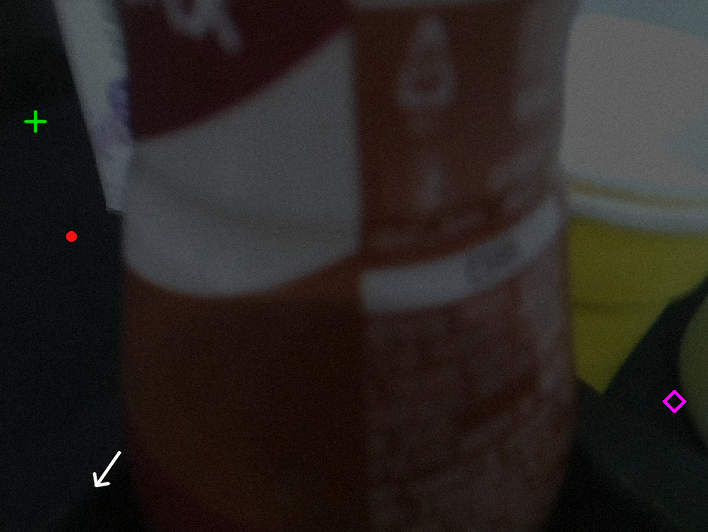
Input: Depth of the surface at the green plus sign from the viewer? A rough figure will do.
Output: About 23 centimetres
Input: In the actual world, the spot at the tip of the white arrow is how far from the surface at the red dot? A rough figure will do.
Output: About 14 centimetres
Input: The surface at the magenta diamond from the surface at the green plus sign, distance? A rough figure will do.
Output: About 25 centimetres
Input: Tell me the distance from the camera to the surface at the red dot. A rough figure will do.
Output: About 18 centimetres
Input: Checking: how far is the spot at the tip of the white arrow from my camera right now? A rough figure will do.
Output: About 6 centimetres
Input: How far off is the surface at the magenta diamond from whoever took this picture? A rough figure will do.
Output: About 15 centimetres
